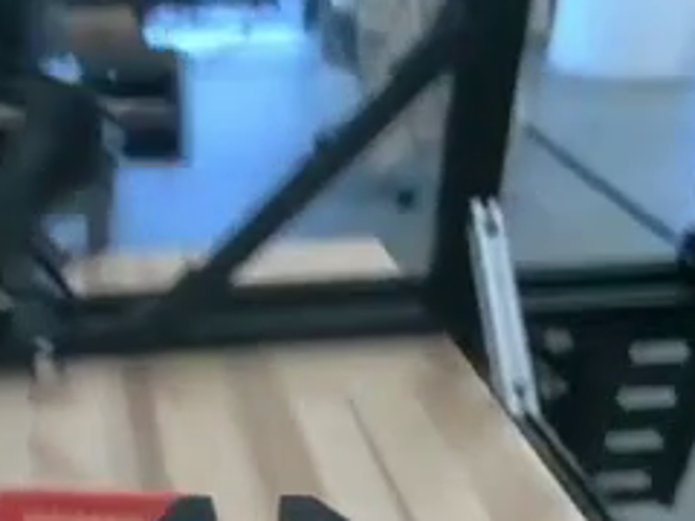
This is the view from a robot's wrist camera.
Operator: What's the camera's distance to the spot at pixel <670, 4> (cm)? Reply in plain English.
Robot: 439.9 centimetres from the camera.
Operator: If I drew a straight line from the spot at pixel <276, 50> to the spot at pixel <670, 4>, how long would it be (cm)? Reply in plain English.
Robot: Around 166.0 centimetres.
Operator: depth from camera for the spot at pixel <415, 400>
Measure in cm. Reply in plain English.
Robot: That's 65.7 centimetres.
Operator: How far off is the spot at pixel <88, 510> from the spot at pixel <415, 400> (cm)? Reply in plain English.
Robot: The distance is about 27.3 centimetres.
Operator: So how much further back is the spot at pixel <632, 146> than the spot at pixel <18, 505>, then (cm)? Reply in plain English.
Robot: My estimate is 349.7 centimetres.
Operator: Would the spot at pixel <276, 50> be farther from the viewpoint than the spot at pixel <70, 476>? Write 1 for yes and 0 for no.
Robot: 1
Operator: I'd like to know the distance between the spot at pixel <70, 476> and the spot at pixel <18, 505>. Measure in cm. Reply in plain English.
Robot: 10.4 centimetres
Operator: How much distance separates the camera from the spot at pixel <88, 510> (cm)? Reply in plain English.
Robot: Maybe 44.8 centimetres.
